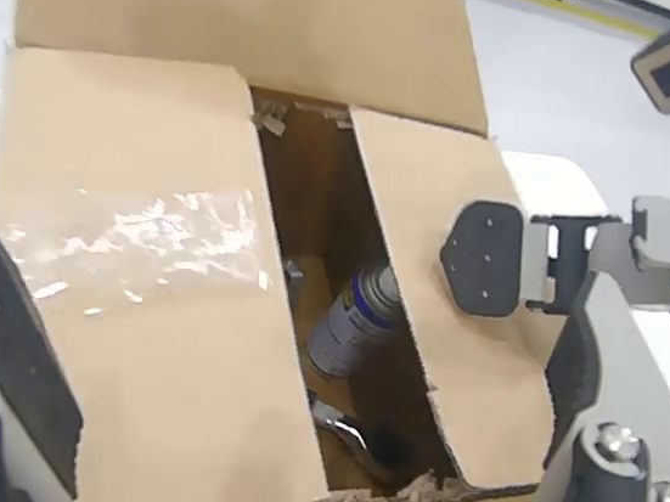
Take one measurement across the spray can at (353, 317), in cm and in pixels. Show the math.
Physical size ≈ 3.8 cm
Opposite edges: (336, 298), (376, 342)
Size in the image = √((376 - 336)² + (342 - 298)²) = 59 px
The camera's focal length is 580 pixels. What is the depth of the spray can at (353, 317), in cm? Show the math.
Depth = focal length · physical size / size in the image = 580 · 3.8 / 59 = 37.4 cm
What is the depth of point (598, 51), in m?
2.828
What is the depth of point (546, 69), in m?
2.497
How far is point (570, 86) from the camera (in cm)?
249.2
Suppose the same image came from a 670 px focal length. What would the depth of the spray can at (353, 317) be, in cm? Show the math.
Depth = focal length · physical size / size in the image = 670 · 3.8 / 59 = 43.2 cm
